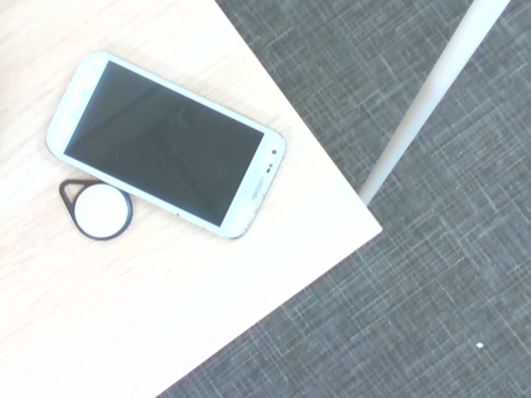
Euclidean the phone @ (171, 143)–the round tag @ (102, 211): 57 mm
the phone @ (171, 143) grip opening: 66 mm
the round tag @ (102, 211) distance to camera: 435 mm
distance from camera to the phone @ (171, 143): 431 mm
